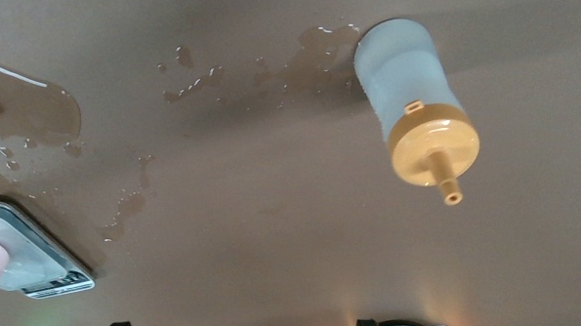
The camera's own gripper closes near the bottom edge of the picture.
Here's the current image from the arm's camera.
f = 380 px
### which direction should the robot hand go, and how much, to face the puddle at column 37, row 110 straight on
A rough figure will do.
Left by 25 cm; up by 12 cm

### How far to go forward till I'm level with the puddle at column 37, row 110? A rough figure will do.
28 cm

